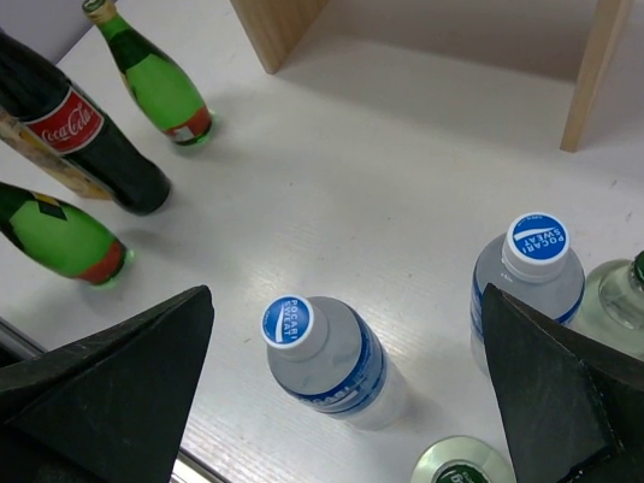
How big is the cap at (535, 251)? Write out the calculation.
True span ≈ 3.4 cm
Opposite edges: (535, 213), (535, 282)
Span in pixels = 282 - 213 = 69 px
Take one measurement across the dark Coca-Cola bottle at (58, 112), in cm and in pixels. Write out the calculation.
True span ≈ 5.6 cm
Opposite edges: (39, 136), (78, 89)
Span in pixels = √((78 - 39)² + (136 - 89)²) = 61 px
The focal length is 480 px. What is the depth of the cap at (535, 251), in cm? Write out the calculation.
Depth = focal length × true span / span in pixels = 480 × 3.4 / 69 = 23.7 cm
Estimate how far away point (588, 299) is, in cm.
29.6
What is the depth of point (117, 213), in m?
0.57
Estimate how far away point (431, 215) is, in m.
0.48
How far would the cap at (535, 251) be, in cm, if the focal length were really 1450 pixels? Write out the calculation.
Depth = focal length × true span / span in pixels = 1450 × 3.4 / 69 = 71.4 cm
